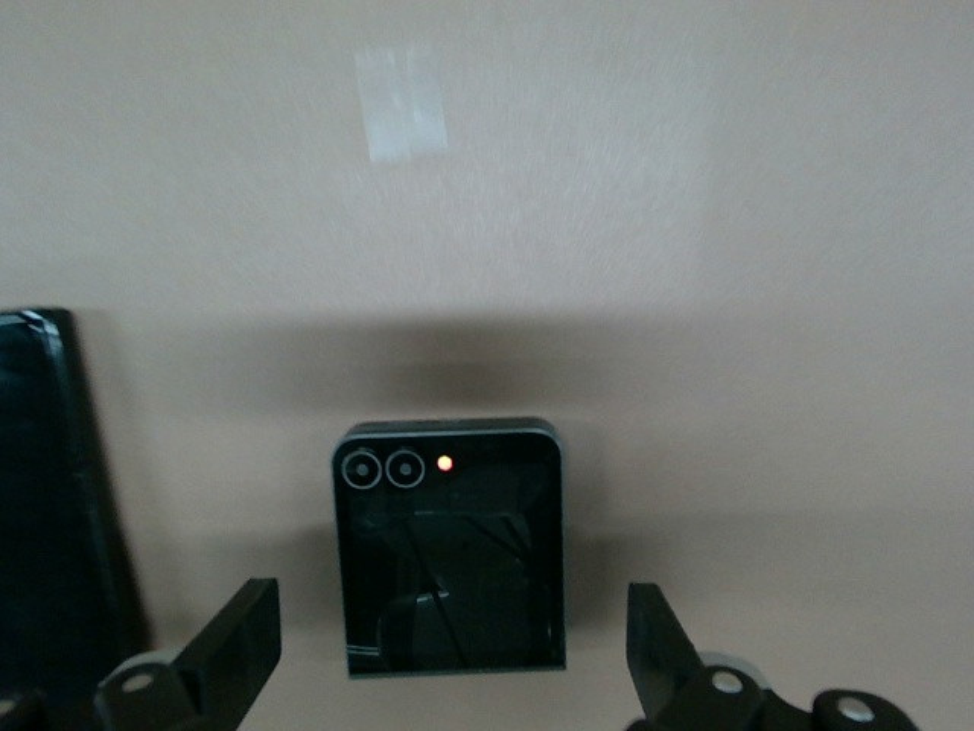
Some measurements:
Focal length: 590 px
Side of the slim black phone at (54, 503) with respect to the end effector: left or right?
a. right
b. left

b.

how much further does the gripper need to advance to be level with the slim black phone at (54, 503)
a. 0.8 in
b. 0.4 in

a.

